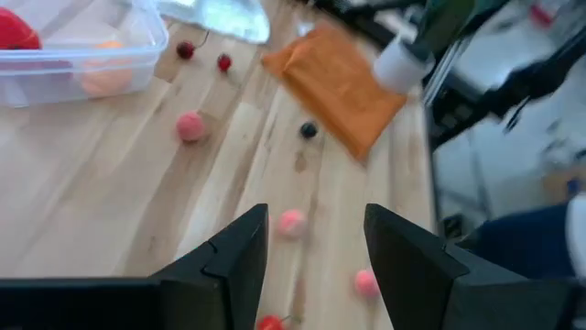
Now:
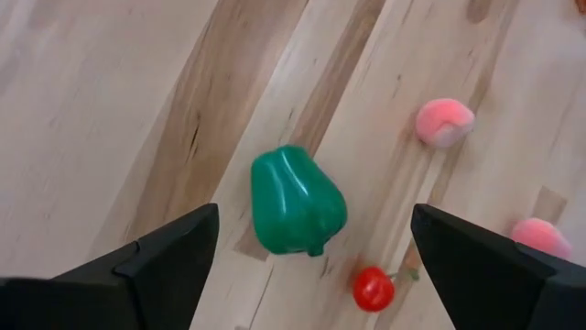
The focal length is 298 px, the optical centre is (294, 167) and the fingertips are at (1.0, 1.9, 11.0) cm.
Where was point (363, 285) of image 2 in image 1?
[262, 328]
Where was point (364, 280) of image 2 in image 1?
[263, 324]
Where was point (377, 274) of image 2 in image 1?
[273, 319]
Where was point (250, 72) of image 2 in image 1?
[181, 211]
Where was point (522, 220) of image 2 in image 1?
[357, 272]
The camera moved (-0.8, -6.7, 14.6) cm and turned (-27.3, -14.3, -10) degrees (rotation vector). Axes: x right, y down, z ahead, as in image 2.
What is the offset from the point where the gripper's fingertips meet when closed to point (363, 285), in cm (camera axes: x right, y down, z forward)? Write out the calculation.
Match in image 1: (262, 328)
Lens distortion: small
Corrected for the turn = (262, 328) rotated by (27.3, 14.3, 10) degrees = (325, 172)
Parallax in y = 172 - 285 = -113 px
Pixels from centre = 172 - 167 = 5 px
Depth = (focal length * move down - pixels from centre * move ahead) / parallax = (298 * (-6.7) - 5 * 14.6) / (-113) = (-1996.6 - 73) / (-113) = -2069.6 / (-113) = 18.3 cm
Right of the camera = (x - centre x) * depth / focal length = (363 - 294) * 18.3 / 298 = 4.2 cm
Down from the camera = (y - centre y) * depth / focal length = (285 - 167) * 18.3 / 298 = 7.2 cm
From the fingertips = (right, down, depth) - fingertips = (4.2, 7.2, 18.3) - (1.0, 1.9, 11.0) = (3.2, 5.3, 7.3) cm
Between the fingers? no
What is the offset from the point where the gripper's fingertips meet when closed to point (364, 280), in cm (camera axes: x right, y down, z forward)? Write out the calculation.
Match in image 1: (263, 324)
Lens distortion: small
Corrected for the turn = (263, 324) rotated by (27.3, 14.3, 10) degrees = (326, 169)
Parallax in y = 169 - 280 = -111 px
Pixels from centre = 169 - 167 = 2 px
Depth = (focal length * move down - pixels from centre * move ahead) / parallax = (298 * (-6.7) - 2 * 14.6) / (-111) = (-1996.6 - 29.2) / (-111) = -2025.8 / (-111) = 18.3 cm
Right of the camera = (x - centre x) * depth / focal length = (364 - 294) * 18.3 / 298 = 4.3 cm
Down from the camera = (y - centre y) * depth / focal length = (280 - 167) * 18.3 / 298 = 6.9 cm
From the fingertips = (right, down, depth) - fingertips = (4.3, 6.9, 18.3) - (1.0, 1.9, 11.0) = (3.3, 5.0, 7.3) cm
Between the fingers? no
